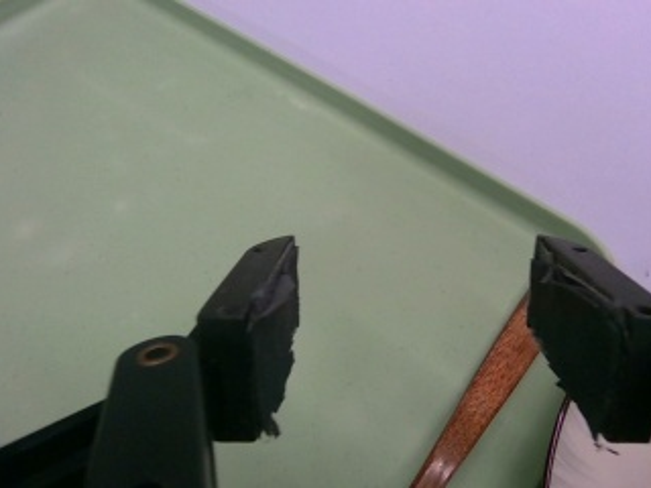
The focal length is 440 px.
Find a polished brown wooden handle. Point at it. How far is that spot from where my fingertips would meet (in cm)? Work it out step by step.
Where the fingertips would meet: pixel (412, 269), depth ≈ 11.2 cm
Polished brown wooden handle: pixel (511, 354), depth ≈ 16.3 cm
Forward = object depth − fingertip depth = 16.3 − 11.2 = 5.1 cm
Right of the fingertips ≈ 4.1 cm
Down from the fingertips ≈ 3.5 cm
Straight-line distance = √(forward² + right² + down²) = √(5.1² + 4.1² + 3.5²) = 7.4 cm
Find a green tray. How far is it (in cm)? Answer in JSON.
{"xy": [151, 149], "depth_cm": 21.9}
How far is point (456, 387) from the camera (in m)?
0.162
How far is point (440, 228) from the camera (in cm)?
19.4
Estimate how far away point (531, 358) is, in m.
0.163
